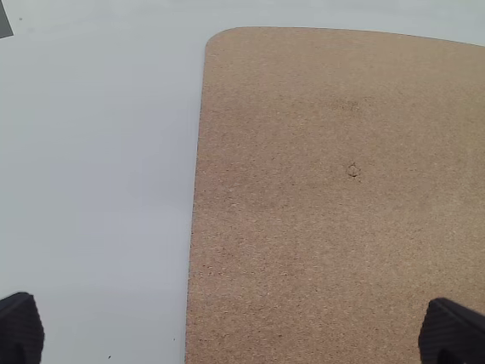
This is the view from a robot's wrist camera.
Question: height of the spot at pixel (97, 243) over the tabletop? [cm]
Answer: 0.0

